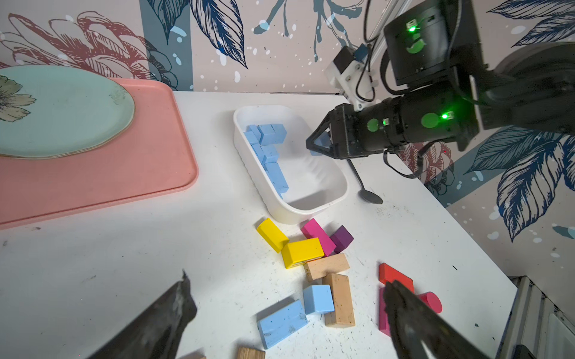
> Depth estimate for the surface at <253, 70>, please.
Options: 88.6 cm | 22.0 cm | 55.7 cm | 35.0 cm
55.7 cm
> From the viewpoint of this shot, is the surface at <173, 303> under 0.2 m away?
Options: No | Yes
Yes
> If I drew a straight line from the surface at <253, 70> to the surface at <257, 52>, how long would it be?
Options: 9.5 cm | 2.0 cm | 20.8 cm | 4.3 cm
4.3 cm
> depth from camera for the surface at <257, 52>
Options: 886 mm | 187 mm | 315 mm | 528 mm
528 mm
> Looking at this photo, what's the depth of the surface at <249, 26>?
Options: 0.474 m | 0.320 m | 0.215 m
0.474 m
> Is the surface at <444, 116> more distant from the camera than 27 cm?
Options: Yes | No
No
